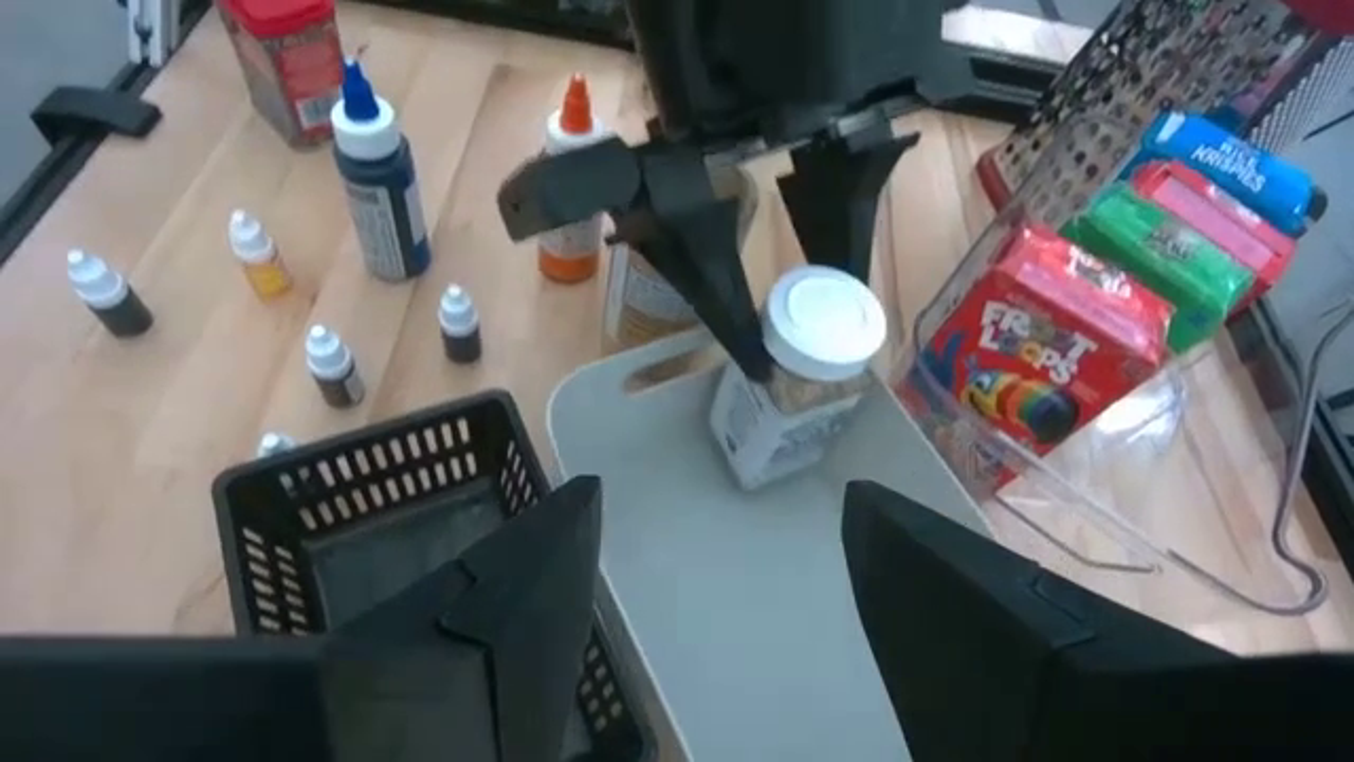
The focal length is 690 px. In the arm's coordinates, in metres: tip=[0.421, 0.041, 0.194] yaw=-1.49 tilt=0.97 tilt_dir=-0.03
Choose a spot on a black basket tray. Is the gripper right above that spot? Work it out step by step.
Black basket tray: at (335, 511)
Where the gripper would land: (637, 688)
Gap right in the picture ≈ -0.125 m
Gap up in the picture ≈ 0.072 m
Picture right, in the arm's axes = (cos(yaw), sin(yaw)) = (cos(-1.49), sin(-1.49)) = (0.081, -0.997)
Picture up, in the arm's axes = (-sin(yaw), cos(yaw)) = (0.997, 0.081)
Move = gap right × picture right + gap up × picture up = -0.125 × (0.081, -0.997) + 0.072 × (0.997, 0.081) = (0.062, 0.130) m
Goal = tip + move = (0.421, 0.041) + (0.062, 0.130) = (0.483, 0.171) m
Length of the move = √(0.062² + 0.130²) = 0.144 m
Lined up (within 0.02 m)? 0.144 ≥ 0.02, so no
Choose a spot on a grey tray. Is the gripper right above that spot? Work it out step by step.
Grey tray: at (726, 604)
Where the gripper would land: (637, 688)
Gap right in the picture ≈ 0.045 m
Gap up in the picture ≈ 0.047 m
Picture right, in the arm's axes = (cos(yaw), sin(yaw)) = (cos(-1.49), sin(-1.49)) = (0.081, -0.997)
Picture up, in the arm's axes = (-sin(yaw), cos(yaw)) = (0.997, 0.081)
Move = gap right × picture right + gap up × picture up = 0.045 × (0.081, -0.997) + 0.047 × (0.997, 0.081) = (0.051, -0.041) m
Goal = tip + move = (0.421, 0.041) + (0.051, -0.041) = (0.472, 0.000) m
Length of the move = √(0.051² + (-0.041)²) = 0.065 m
Lined up (within 0.02 m)? 0.065 ≥ 0.02, so no
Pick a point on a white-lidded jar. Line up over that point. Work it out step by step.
White-lidded jar: at (777, 420)
Where the gripper would land: (637, 688)
Gap right in the picture ≈ 0.049 m
Gap up in the picture ≈ 0.092 m
Picture right, in the arm's axes = (cos(yaw), sin(yaw)) = (cos(-1.49), sin(-1.49)) = (0.081, -0.997)
Picture up, in the arm's axes = (-sin(yaw), cos(yaw)) = (0.997, 0.081)
Move = gap right × picture right + gap up × picture up = 0.049 × (0.081, -0.997) + 0.092 × (0.997, 0.081) = (0.096, -0.041) m
Goal = tip + move = (0.421, 0.041) + (0.096, -0.041) = (0.517, 0.000) m
Length of the move = √(0.096² + (-0.041)²) = 0.104 m
Lined up before the move (within 0.02 m)? 0.104 ≥ 0.02, so no
